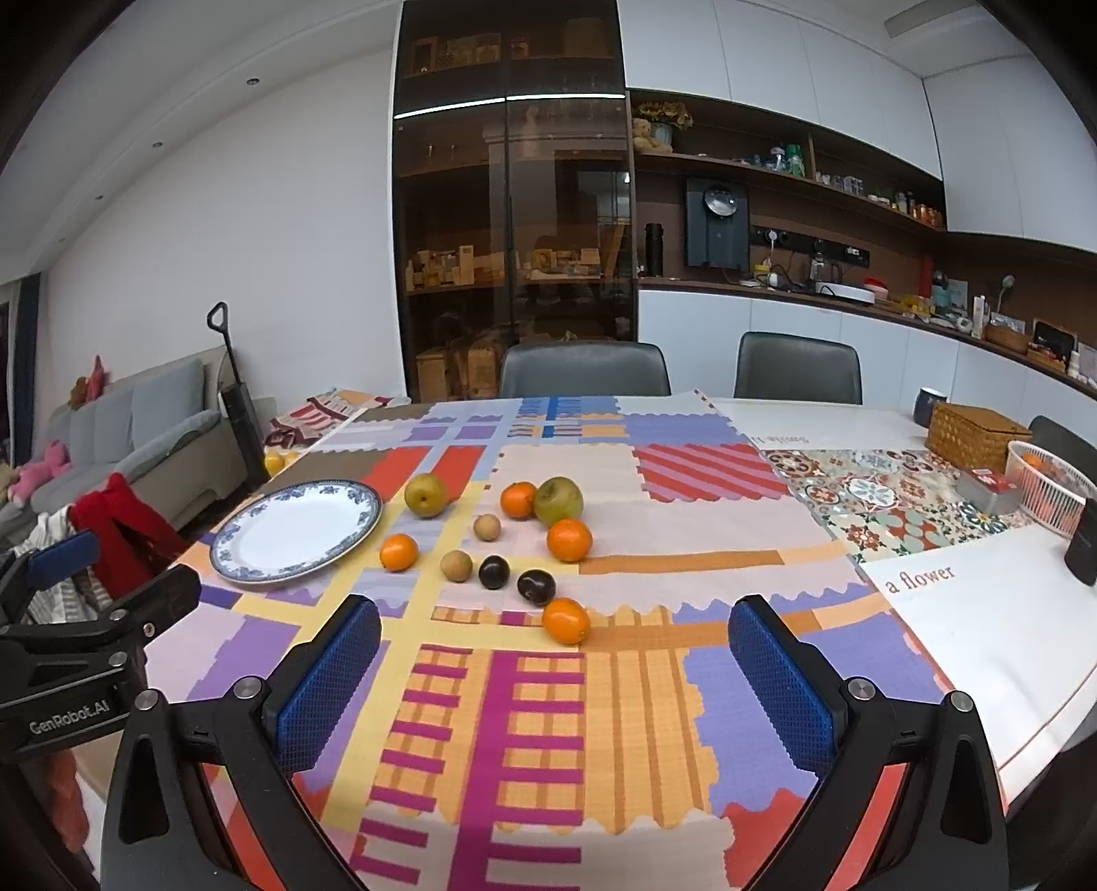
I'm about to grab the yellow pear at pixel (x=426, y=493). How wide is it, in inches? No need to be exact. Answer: 2 inches.
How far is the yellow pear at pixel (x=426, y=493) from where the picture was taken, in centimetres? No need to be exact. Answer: 43 centimetres.
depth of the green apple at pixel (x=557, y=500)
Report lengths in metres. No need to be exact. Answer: 0.40 metres.
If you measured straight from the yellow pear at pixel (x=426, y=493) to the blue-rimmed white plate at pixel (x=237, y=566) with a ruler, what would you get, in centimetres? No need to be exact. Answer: 23 centimetres.
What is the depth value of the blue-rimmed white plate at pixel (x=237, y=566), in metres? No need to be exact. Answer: 0.34 metres.
